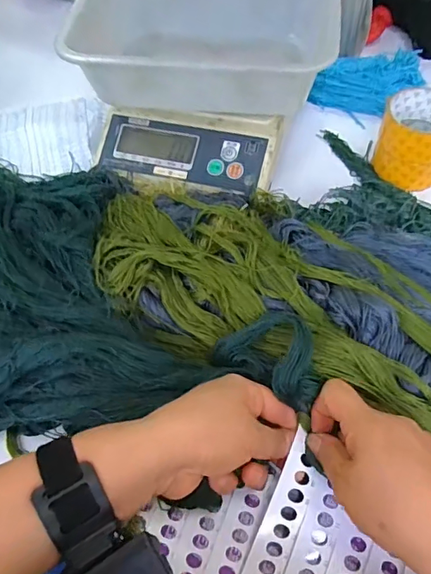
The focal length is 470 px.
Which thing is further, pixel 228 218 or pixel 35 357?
pixel 228 218

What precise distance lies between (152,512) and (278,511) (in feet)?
0.320

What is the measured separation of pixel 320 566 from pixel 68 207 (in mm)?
371

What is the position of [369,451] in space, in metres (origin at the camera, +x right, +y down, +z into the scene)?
(0.095, 0.101, 0.283)

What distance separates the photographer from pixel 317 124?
0.620 m

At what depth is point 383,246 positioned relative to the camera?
43.9 centimetres

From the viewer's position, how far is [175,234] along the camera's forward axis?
422 millimetres

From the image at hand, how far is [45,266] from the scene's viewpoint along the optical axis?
424mm

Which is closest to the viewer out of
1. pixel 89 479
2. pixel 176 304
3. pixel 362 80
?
pixel 89 479

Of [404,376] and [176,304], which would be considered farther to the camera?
[176,304]

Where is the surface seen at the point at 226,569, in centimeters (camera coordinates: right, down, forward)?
(0.8, 20.6, 33.2)

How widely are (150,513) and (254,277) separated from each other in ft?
0.664

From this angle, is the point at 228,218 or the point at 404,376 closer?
the point at 404,376

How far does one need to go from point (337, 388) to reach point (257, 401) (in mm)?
58

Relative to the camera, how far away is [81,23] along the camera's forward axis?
1.877 ft

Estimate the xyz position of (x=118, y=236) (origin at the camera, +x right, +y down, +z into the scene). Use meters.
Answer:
(-0.085, -0.044, 0.419)

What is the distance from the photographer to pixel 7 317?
40.1cm

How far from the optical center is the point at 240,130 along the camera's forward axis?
0.535 m

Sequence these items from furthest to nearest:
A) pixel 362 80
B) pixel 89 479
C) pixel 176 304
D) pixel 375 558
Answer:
pixel 362 80
pixel 176 304
pixel 375 558
pixel 89 479

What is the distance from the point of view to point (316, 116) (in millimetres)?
629

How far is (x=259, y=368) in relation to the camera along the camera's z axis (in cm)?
37.3

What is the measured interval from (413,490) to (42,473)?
212 millimetres

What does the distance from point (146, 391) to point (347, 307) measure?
17.0 cm
